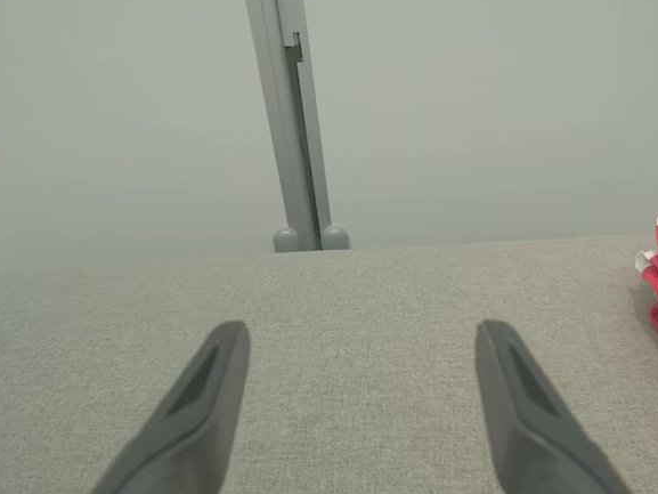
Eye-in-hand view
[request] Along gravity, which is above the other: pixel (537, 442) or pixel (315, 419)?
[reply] pixel (537, 442)
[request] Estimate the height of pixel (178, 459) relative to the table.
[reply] about 16.5 cm
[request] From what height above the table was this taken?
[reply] about 22.1 cm
